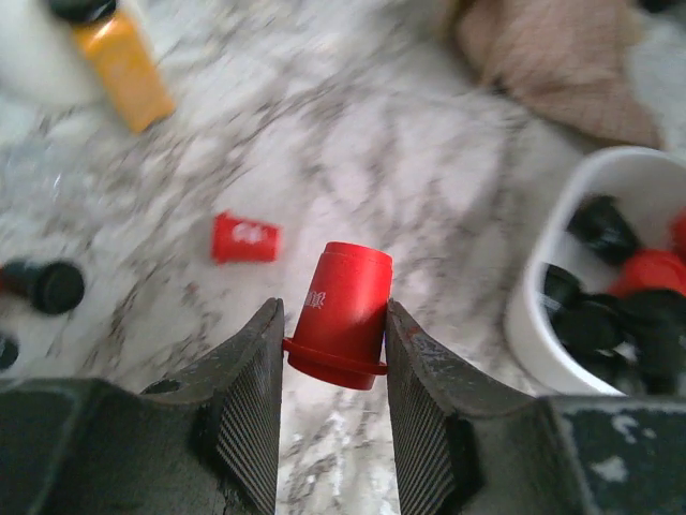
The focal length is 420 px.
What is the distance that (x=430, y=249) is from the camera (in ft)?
0.983

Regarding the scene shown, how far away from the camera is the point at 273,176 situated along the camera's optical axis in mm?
320

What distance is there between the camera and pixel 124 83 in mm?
289

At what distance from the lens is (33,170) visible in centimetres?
31.6

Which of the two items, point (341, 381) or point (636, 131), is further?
point (636, 131)

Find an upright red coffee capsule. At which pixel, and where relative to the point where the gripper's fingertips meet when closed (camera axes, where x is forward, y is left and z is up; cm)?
[341,315], offset (-1.7, -0.6, 0.0)

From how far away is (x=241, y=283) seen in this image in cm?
28.5

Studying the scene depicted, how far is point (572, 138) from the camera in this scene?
34.4 centimetres

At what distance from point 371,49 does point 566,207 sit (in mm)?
235

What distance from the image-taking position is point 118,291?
11.02 inches

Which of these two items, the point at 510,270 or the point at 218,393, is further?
the point at 510,270

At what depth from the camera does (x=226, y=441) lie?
65 millimetres

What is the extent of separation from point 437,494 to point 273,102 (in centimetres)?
33.5

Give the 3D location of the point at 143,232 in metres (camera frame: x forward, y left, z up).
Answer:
(0.298, 0.142, 0.019)

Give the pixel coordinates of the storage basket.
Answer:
(533, 311)

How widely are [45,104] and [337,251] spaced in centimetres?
33.0

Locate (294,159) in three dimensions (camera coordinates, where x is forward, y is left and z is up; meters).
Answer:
(0.327, 0.038, 0.078)

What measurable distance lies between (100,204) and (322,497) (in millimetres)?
251

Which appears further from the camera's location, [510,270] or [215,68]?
[215,68]
